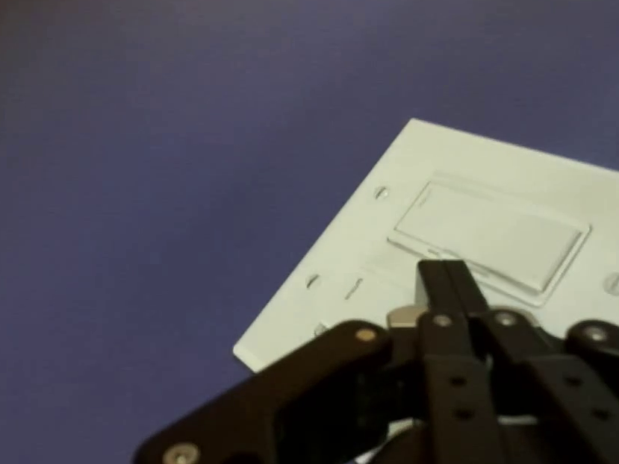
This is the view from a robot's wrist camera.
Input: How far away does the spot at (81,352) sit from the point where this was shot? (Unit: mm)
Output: 261
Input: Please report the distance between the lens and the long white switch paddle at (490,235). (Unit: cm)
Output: 19.0
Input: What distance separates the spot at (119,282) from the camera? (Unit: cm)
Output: 27.8
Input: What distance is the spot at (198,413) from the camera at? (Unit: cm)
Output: 9.6
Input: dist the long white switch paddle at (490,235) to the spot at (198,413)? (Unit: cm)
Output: 12.9
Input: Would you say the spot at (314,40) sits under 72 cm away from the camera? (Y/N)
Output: Y
